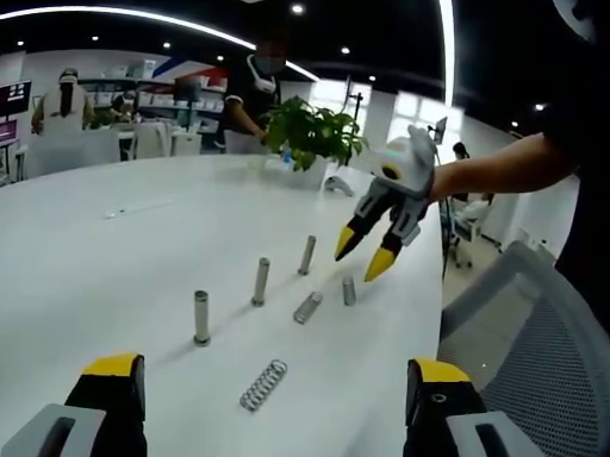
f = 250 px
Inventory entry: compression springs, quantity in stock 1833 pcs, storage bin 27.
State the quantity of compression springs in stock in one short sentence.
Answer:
There are 1833 pcs of compression springs in stock.
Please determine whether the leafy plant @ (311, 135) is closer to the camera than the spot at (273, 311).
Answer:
no
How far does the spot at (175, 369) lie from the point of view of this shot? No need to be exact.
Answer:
about 17 centimetres
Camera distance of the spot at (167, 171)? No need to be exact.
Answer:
about 78 centimetres
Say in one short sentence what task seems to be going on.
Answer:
Someone seems to be using a hand-held gripper to handle small metal springs and posts on a table.
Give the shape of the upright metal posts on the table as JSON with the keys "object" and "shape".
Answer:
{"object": "upright metal posts", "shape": "cylindrical"}
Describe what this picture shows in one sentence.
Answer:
A hand-held gripper with yellow-tipped black fingers reaches over a white table holding metal springs and upright metal posts, with a leafy potted plant and a few people in the room behind.
